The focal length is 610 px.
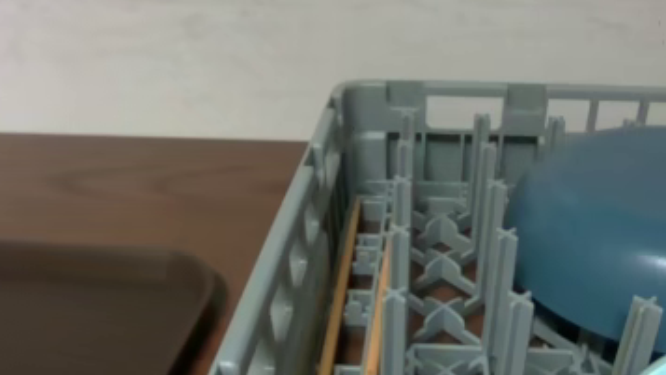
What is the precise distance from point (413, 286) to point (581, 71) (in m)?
0.306

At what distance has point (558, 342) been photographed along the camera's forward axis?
0.319m

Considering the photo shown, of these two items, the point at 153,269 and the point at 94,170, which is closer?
the point at 153,269

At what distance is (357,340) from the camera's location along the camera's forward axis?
1.137 feet

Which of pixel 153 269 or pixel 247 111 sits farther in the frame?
pixel 247 111

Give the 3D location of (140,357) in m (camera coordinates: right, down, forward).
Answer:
(-0.110, 0.098, 0.355)

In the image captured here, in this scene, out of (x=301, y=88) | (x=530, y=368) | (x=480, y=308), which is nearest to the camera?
(x=530, y=368)

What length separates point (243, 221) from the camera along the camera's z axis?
0.495m

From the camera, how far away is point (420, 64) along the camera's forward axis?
580mm

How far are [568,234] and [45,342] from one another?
11.98 inches

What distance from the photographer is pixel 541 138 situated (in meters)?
0.470

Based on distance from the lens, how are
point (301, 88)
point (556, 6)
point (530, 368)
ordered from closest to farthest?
point (530, 368)
point (556, 6)
point (301, 88)

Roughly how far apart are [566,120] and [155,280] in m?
0.335

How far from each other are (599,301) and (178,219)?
34.0cm

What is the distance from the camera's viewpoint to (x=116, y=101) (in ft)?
2.134

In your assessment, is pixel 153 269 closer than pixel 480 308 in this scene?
No

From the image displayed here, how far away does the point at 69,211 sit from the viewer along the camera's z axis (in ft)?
1.702

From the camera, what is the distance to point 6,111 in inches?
26.59

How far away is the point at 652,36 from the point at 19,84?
62.1 cm

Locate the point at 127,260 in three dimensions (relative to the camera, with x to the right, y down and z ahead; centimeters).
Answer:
(-14.1, 5.1, 43.5)

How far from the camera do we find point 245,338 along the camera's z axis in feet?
0.717

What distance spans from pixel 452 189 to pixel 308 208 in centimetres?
18.4

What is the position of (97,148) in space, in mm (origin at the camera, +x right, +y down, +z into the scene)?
(-233, -38, 637)
